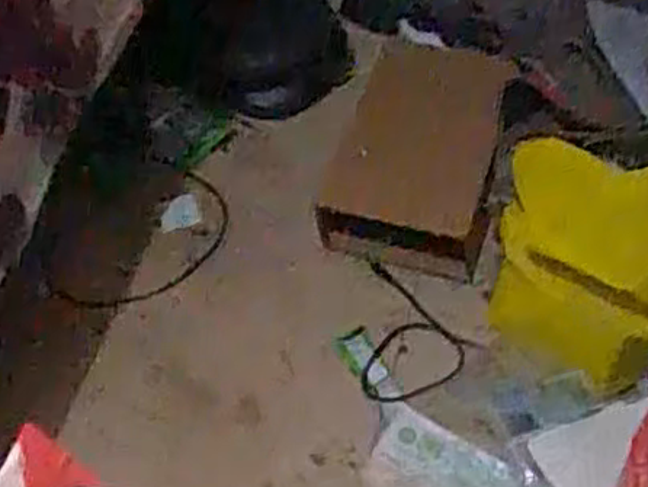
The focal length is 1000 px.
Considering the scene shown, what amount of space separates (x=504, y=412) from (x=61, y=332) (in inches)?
14.19

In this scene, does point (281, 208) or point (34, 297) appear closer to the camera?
point (34, 297)

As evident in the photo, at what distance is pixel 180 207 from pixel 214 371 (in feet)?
0.52

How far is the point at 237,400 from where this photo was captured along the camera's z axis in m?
0.79

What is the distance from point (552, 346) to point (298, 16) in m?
0.38

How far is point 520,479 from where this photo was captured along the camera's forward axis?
0.66 m

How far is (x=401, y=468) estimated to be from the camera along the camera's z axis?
2.331ft

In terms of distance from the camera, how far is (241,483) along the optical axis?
28.54 inches

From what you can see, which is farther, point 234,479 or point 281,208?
point 281,208

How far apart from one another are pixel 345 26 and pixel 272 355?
322mm

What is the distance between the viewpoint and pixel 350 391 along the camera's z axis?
77.5cm

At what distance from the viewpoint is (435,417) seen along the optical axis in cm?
74.3

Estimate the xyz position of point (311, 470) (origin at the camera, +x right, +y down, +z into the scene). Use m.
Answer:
(-0.009, 0.167, 0.729)

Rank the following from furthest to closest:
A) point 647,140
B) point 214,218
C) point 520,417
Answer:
point 214,218, point 647,140, point 520,417

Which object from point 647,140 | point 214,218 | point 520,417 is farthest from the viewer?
point 214,218

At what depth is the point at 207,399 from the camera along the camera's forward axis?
79.0 centimetres

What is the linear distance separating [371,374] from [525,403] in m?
0.13

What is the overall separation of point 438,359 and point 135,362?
24.6cm

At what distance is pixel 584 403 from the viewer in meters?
0.68

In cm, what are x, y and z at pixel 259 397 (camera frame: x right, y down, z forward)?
(-5.1, 12.2, 78.7)

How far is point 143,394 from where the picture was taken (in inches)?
31.16

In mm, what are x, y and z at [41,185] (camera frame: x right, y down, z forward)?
(-185, -38, 665)

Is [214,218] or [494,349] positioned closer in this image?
[494,349]
